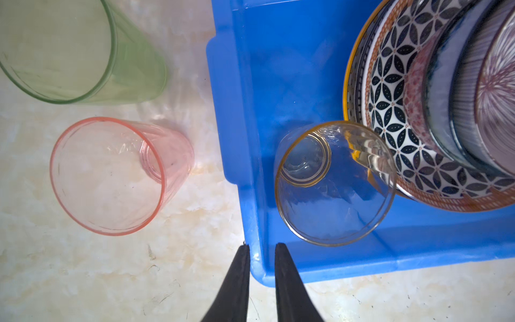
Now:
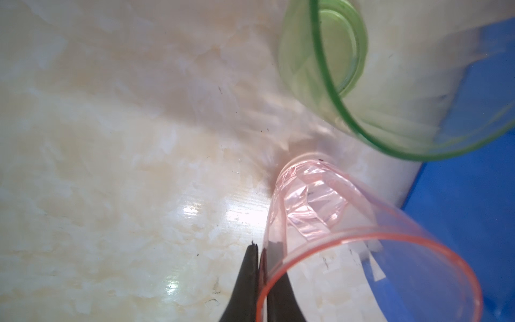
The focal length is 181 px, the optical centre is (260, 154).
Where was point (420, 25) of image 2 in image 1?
[193, 26]
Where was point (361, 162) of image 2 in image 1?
[205, 124]
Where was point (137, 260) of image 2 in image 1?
[93, 244]
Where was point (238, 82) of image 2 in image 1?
[105, 108]
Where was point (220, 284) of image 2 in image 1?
[152, 251]
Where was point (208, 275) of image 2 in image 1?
[141, 244]
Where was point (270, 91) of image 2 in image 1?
[124, 105]
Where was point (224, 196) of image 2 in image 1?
[127, 181]
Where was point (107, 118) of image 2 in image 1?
[48, 156]
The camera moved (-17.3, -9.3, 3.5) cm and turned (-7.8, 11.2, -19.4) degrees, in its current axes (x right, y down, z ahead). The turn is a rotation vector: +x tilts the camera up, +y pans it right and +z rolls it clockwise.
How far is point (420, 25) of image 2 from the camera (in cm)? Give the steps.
Match in image 1: (193, 26)
Lens distortion: small, but non-square pixels can throw off triangulation
Depth: about 13.1 cm
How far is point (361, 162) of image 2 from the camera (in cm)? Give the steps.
Match in image 1: (205, 124)
Lens distortion: small
Without the rotation = (205, 124) rotated by (7.8, -11.2, 19.4) degrees = (180, 70)
Parallax in x = 180 - 361 = -181 px
Pixels from centre = 180 - 260 = -80 px
Depth = (focal length * move right - pixels from centre * move ahead) / parallax = (181 * (-17.3) - (-80) * 3.5) / (-181) = (-3131.3 - (-280)) / (-181) = -2851.3 / (-181) = 15.8 cm
